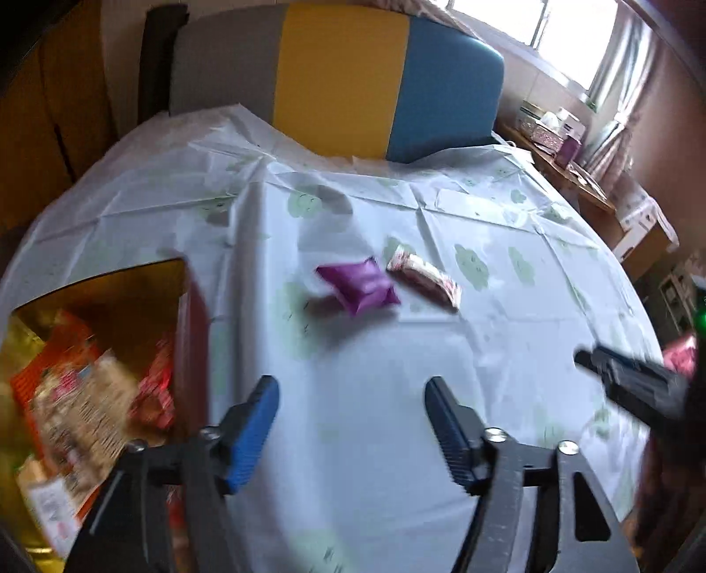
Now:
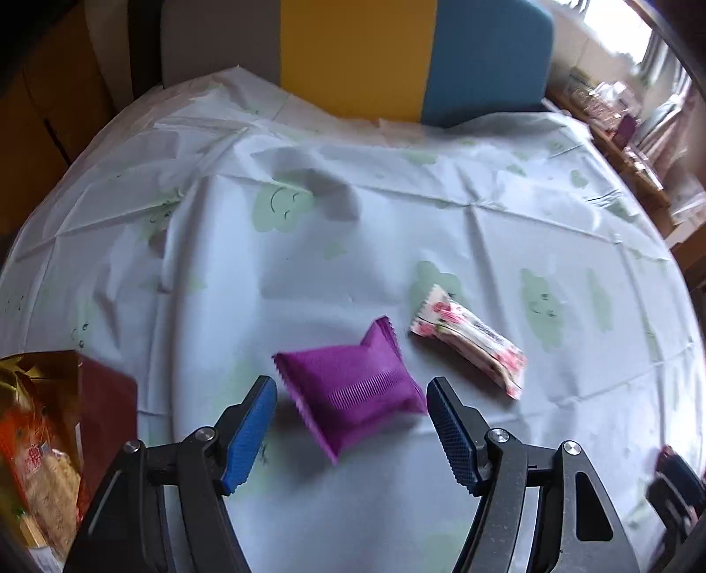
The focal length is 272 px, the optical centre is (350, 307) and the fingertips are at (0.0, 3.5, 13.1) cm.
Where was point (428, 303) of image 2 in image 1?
[395, 254]
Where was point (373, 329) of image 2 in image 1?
[368, 261]
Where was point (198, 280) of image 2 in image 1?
[264, 233]
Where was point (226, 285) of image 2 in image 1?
[278, 241]
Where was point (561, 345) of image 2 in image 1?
[487, 286]
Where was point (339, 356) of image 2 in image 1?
[353, 266]
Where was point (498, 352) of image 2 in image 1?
[441, 279]
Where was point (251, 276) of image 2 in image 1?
[292, 239]
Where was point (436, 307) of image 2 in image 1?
[400, 256]
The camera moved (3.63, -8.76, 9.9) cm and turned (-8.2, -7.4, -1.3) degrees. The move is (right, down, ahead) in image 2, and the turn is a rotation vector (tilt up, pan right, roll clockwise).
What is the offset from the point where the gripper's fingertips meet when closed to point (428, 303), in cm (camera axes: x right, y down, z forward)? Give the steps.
Same point in image 1: (395, 254)
Lens distortion: small
Without the rotation = (395, 254) rotated by (8.2, 7.4, 1.3) degrees = (437, 211)
Parallax in y = 211 - 303 = -92 px
Pixels from centre = 211 - 307 = -96 px
Depth = (focal length * move down - pixels from centre * move ahead) / parallax = (272 * (-8.76) - (-96) * 9.9) / (-92) = (-2382.72 - (-950.4)) / (-92) = -1432.32 / (-92) = 15.6 cm
Right of the camera: about 4.6 cm
Down from the camera: about -0.2 cm
Offset = (right, down, depth) - fingertips = (4.6, -0.2, 15.6) - (0.0, 3.5, 13.1) = (4.6, -3.7, 2.5) cm
Between the fingers? no
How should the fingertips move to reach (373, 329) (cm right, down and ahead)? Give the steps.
Same point in image 1: (368, 261)
Lens distortion: small
Without the rotation = (368, 261) rotated by (8.2, 7.4, 1.3) degrees = (407, 219)
Parallax in y = 219 - 329 = -110 px
Pixels from centre = 219 - 307 = -88 px
Depth = (focal length * move down - pixels from centre * move ahead) / parallax = (272 * (-8.76) - (-88) * 9.9) / (-110) = (-2382.72 - (-871.2)) / (-110) = -1511.52 / (-110) = 13.7 cm
Right of the camera = (x - centre x) * depth / focal length = (373 - 350) * 13.7 / 272 = 1.2 cm
Down from the camera = (y - centre y) * depth / focal length = (329 - 307) * 13.7 / 272 = 1.1 cm
Offset = (right, down, depth) - fingertips = (1.2, 1.1, 13.7) - (0.0, 3.5, 13.1) = (1.2, -2.4, 0.6) cm
Between the fingers? no
